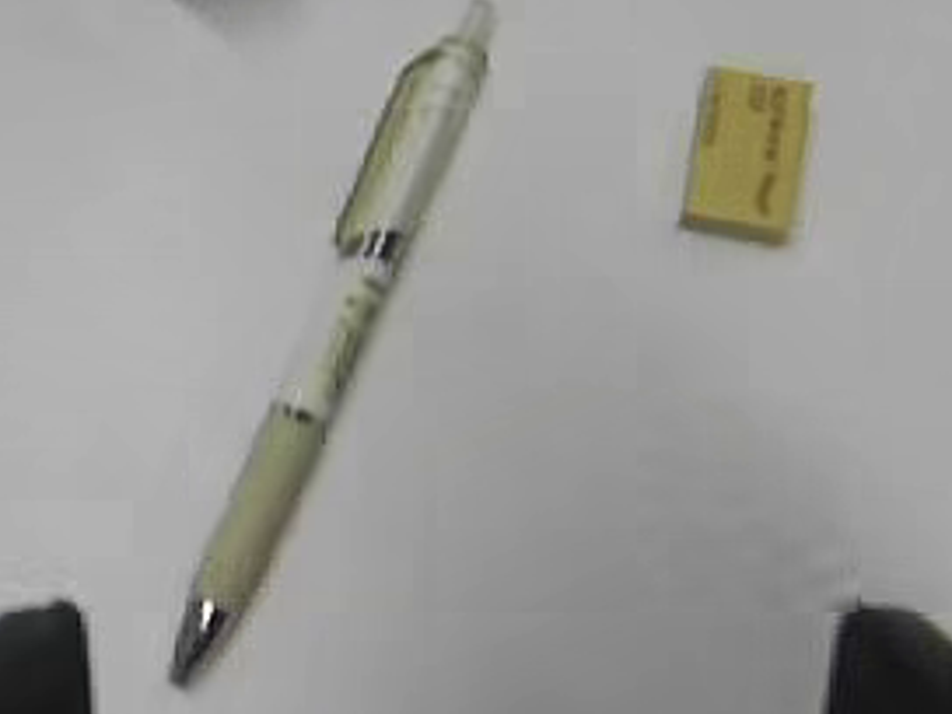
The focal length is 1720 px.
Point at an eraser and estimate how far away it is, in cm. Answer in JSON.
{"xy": [750, 148], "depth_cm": 33.7}
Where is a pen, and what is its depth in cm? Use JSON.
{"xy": [432, 103], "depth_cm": 34.6}
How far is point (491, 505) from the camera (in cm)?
33.2
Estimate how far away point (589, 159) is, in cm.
34.9
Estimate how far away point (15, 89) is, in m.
0.359
